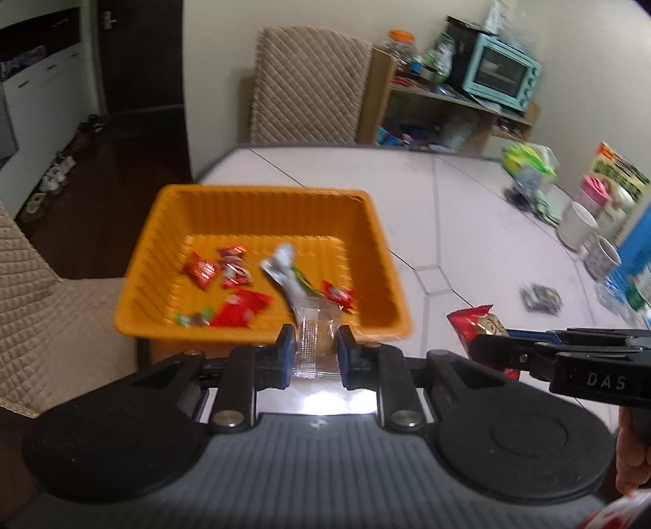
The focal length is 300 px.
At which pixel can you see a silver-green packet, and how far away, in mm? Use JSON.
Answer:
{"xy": [284, 272], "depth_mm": 344}

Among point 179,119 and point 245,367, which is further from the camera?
point 179,119

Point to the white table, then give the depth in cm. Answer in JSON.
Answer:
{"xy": [467, 227], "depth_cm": 50.4}

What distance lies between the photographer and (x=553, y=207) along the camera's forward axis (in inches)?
23.33

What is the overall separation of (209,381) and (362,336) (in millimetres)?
186

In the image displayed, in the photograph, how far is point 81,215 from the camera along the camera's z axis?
1.377 m

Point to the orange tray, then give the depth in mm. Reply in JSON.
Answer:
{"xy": [260, 207], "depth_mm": 386}

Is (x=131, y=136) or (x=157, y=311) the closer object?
(x=157, y=311)

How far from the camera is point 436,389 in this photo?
0.078m

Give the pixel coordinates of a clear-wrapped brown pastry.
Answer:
[317,337]

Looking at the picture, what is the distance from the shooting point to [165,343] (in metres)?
0.289

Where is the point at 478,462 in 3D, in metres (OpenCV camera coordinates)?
(0.030, 0.039, 0.041)

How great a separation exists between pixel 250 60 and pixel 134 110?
2.002 meters

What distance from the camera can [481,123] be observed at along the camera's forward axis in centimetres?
118.8

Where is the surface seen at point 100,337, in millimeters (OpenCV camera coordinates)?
(-519, 191, 573)

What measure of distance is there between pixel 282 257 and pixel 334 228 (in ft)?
0.327

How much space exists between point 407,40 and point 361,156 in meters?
0.858

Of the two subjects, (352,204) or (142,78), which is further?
(142,78)

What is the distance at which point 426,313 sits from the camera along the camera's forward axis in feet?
1.198

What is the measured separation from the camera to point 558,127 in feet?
3.346

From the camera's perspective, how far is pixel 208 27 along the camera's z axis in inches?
36.80

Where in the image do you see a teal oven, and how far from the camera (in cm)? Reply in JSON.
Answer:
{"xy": [505, 77], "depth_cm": 106.2}
